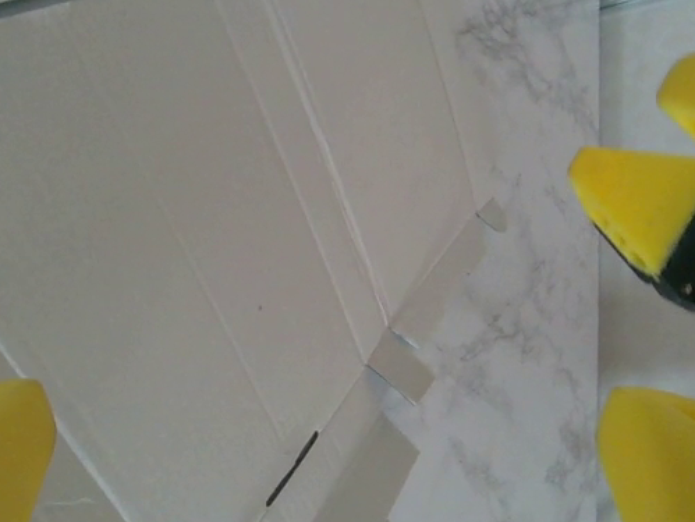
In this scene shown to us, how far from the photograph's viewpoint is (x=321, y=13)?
254mm

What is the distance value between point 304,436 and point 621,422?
0.172 meters

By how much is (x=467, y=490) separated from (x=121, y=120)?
0.321 m

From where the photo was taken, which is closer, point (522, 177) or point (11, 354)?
point (11, 354)

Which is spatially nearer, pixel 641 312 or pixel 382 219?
pixel 382 219

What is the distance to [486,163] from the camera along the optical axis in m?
0.407

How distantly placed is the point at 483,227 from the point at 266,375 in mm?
230

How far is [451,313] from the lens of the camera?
1.172 feet

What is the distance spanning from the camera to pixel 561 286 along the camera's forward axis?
0.548 meters

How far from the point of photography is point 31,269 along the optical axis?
5.92 inches

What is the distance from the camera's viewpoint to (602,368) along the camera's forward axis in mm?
697

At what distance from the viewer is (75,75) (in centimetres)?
16.0

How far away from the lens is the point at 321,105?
25.4cm

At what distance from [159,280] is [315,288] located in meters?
0.083

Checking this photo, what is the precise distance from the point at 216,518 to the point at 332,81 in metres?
0.196

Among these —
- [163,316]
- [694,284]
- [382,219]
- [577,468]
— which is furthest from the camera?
[577,468]

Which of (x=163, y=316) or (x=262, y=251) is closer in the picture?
(x=163, y=316)

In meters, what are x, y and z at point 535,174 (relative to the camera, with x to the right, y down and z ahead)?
(0.167, -0.077, 0.491)

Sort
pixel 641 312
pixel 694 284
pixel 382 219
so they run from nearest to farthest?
pixel 694 284, pixel 382 219, pixel 641 312

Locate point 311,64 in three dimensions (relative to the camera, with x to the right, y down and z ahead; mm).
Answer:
(-17, -91, 248)

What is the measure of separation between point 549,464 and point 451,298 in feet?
0.823

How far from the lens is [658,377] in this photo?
66.3cm

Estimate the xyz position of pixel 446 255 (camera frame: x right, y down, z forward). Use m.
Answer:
(0.063, -0.004, 0.353)
